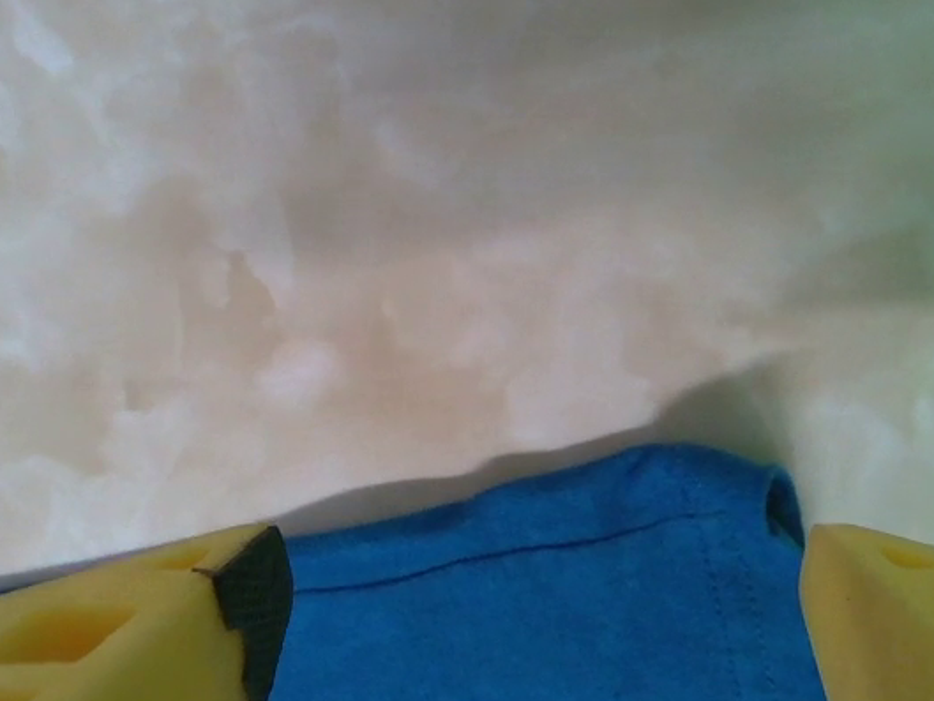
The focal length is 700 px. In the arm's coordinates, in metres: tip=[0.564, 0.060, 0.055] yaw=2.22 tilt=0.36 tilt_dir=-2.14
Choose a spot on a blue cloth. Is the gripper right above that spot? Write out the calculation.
Blue cloth: at (624, 581)
Spot straight below the gripper: (570, 458)
Error right in the picture ≈ 0.010 m
Error up in the picture ≈ -0.023 m
Picture right, in the arm's axes = (cos(yaw), sin(yaw)) = (cos(2.22), sin(2.22)) = (-0.605, 0.797)
Picture up, in the arm's axes = (-sin(yaw), cos(yaw)) = (-0.797, -0.605)
Move = error right × picture right + error up × picture up = 0.010 × (-0.605, 0.797) + (-0.023) × (-0.797, -0.605) = (0.012, 0.022) m
Goal = tip + move = (0.564, 0.060) + (0.012, 0.022) = (0.576, 0.082) m
Length of the move = √(0.012² + 0.022²) = 0.025 m
Lined up (within 0.02 m)? 0.025 ≥ 0.02, so no
